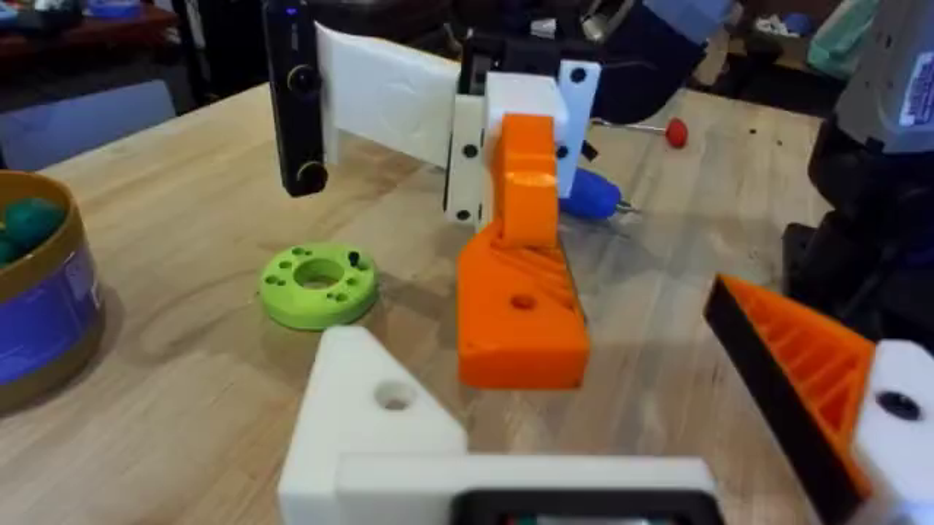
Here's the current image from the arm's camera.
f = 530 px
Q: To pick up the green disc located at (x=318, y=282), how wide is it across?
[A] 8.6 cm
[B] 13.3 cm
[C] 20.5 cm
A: [A] 8.6 cm
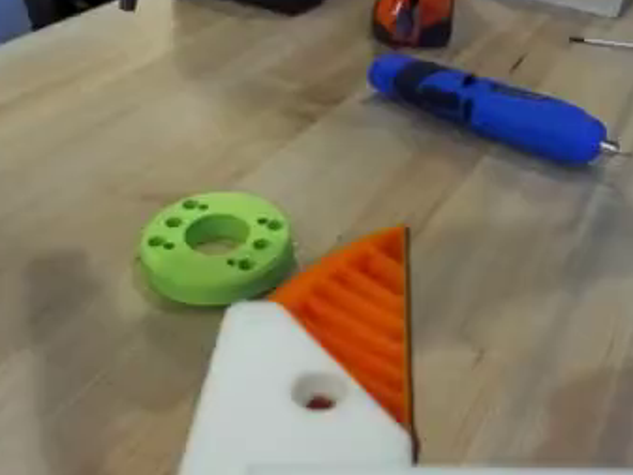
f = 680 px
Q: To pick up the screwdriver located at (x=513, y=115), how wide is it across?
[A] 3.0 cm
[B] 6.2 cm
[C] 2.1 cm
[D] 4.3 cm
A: [D] 4.3 cm
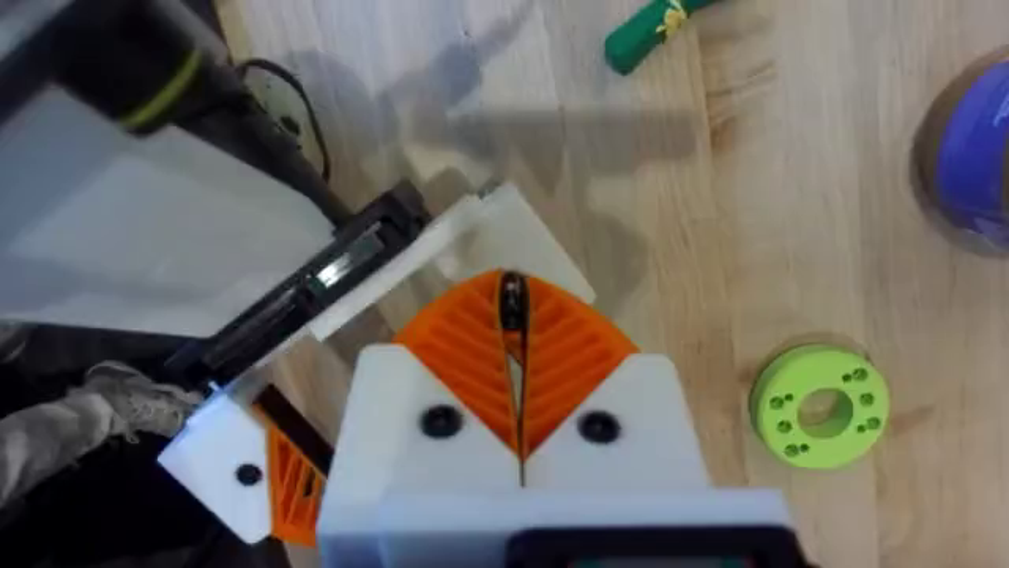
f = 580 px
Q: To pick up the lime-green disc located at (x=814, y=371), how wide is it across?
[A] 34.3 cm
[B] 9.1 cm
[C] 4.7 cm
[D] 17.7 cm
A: [B] 9.1 cm
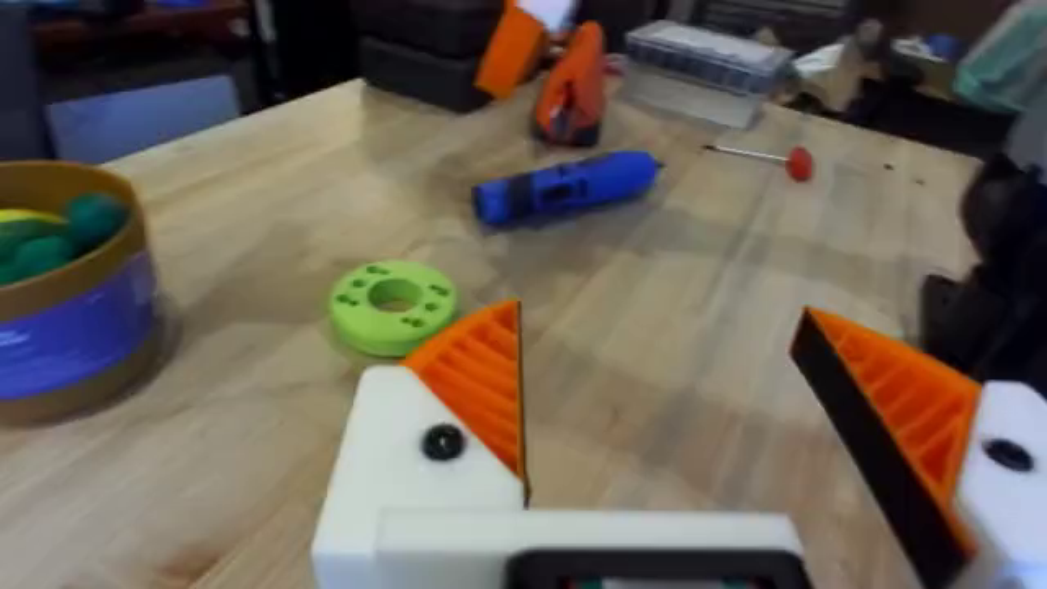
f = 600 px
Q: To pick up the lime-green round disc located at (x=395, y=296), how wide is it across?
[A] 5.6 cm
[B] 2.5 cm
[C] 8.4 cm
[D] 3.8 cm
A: [C] 8.4 cm
